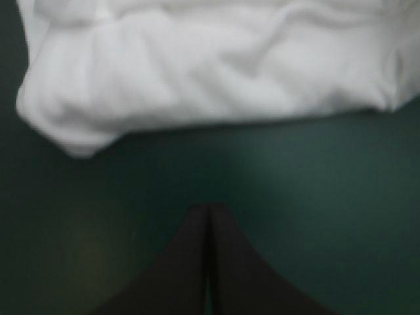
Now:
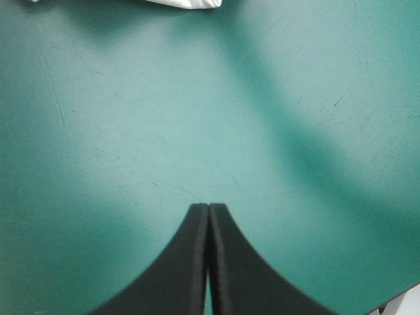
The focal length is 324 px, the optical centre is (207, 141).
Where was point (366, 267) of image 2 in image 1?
out of view
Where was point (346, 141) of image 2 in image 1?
out of view
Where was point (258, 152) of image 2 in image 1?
out of view
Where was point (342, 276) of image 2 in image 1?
out of view
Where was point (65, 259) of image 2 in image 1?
out of view
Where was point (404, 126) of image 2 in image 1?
out of view
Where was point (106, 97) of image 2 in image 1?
hidden
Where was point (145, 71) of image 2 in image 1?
hidden
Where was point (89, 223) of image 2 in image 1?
out of view
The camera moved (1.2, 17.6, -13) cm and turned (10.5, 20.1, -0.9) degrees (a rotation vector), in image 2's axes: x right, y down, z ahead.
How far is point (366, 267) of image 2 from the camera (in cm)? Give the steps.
In image 1: out of view, so can't triangulate
Depth ≈ 35.7 cm
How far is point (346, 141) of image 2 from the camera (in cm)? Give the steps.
In image 1: out of view, so can't triangulate
Depth ≈ 37.7 cm
